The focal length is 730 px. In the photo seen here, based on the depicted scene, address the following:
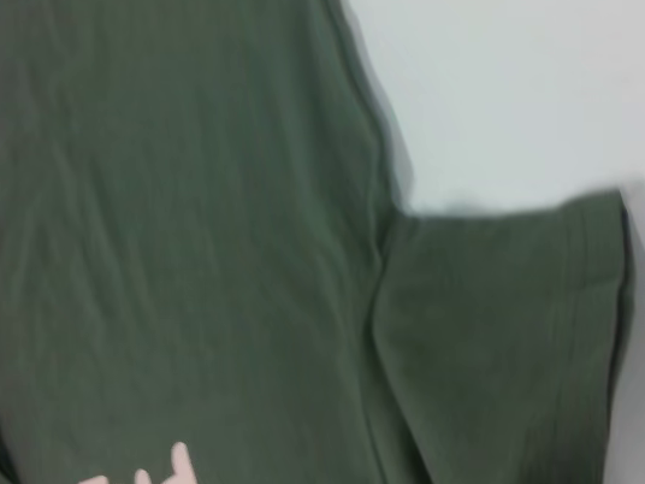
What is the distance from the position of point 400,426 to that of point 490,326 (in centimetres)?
6.0

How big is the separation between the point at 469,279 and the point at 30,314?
1.140 ft

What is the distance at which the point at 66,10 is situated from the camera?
1.798ft

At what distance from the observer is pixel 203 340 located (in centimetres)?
40.1

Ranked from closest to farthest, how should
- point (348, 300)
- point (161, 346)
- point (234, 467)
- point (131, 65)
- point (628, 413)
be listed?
point (628, 413) < point (348, 300) < point (234, 467) < point (161, 346) < point (131, 65)

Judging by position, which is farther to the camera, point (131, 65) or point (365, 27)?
point (131, 65)

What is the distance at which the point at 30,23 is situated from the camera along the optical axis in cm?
58.2

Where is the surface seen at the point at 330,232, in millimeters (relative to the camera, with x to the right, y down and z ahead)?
(4, -4, 350)

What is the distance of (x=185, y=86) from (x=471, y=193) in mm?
213

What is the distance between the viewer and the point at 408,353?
308 millimetres

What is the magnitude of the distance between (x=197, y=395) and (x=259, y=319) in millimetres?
60

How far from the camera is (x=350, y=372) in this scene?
0.32 meters

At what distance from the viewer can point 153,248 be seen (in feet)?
1.45

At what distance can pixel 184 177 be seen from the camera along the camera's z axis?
1.419ft

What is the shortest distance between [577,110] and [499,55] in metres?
0.04

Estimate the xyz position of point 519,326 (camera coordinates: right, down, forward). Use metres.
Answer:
(0.076, 0.033, 0.284)

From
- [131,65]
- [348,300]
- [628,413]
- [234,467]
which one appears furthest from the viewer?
[131,65]

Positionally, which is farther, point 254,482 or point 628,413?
point 254,482

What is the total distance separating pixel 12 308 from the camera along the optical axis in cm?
53.8

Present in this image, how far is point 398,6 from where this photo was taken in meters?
0.35

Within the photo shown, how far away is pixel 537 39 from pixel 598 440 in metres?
0.16

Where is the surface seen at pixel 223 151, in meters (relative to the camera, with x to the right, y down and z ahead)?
(-0.056, -0.052, 0.414)

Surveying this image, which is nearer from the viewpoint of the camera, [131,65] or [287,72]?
[287,72]
